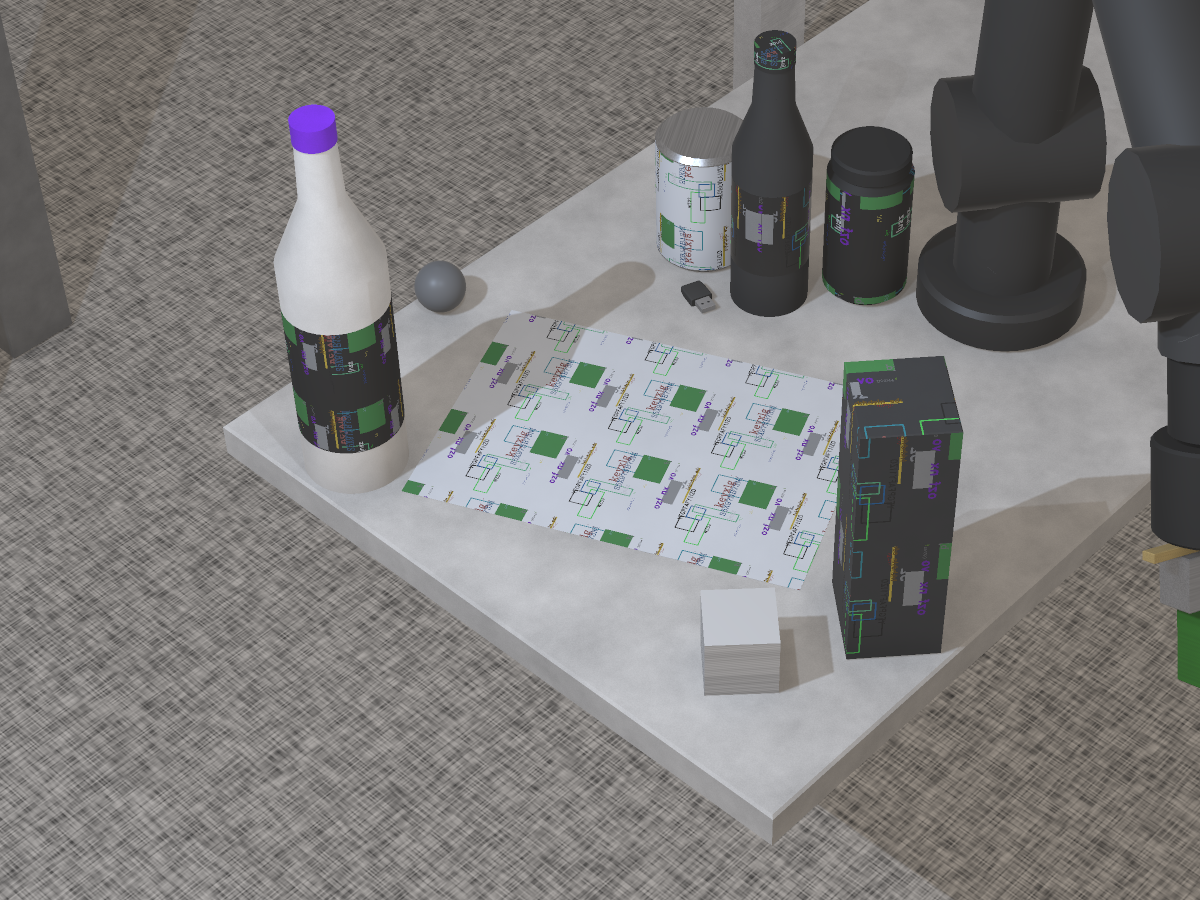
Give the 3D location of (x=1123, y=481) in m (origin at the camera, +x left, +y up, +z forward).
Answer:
(-0.371, -0.022, 1.741)

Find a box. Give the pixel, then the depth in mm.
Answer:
[895,505], 1529 mm

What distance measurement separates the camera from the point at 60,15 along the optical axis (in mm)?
3657

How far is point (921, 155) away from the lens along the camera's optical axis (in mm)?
2022

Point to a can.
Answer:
(695,188)

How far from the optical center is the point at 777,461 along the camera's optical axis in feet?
5.79

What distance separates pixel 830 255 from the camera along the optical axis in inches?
73.50

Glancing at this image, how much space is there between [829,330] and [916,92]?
319 millimetres

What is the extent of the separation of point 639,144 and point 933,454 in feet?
6.36

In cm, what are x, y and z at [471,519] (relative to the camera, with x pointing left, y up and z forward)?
(9.1, -4.9, 173.1)

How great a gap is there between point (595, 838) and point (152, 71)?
1.53 meters

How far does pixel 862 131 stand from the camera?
1833mm

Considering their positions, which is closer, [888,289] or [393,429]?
[393,429]

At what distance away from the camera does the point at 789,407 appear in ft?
5.92

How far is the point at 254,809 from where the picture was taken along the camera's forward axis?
2569 mm

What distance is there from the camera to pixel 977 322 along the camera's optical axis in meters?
1.83

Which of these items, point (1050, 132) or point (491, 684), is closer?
point (1050, 132)

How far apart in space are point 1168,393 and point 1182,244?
0.358 ft

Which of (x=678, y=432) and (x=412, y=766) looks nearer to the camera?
(x=678, y=432)
